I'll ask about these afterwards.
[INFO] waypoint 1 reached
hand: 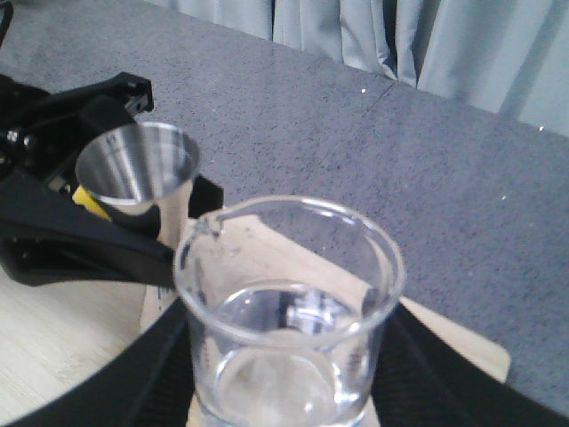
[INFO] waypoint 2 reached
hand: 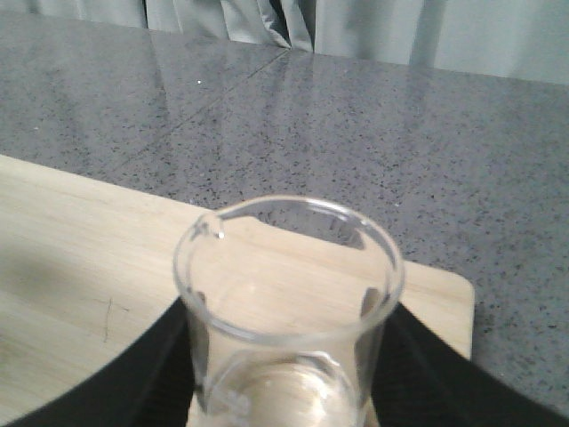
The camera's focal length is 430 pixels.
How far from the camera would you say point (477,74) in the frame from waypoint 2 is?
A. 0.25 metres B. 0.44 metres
B
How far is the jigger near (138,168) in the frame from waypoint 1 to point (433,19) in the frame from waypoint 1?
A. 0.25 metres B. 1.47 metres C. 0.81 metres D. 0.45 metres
D
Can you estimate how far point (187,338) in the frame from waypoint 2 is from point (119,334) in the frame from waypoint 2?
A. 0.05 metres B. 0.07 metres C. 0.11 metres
B
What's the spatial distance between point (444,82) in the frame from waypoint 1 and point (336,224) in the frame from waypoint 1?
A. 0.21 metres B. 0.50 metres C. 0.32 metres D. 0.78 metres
B
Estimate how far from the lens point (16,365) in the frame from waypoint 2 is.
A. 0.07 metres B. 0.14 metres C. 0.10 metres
B
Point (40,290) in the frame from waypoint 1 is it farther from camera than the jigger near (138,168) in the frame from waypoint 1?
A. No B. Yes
B
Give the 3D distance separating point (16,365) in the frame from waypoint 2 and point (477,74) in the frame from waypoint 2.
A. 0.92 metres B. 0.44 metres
B
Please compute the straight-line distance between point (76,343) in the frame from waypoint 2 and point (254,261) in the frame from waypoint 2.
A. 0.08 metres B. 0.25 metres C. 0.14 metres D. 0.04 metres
A
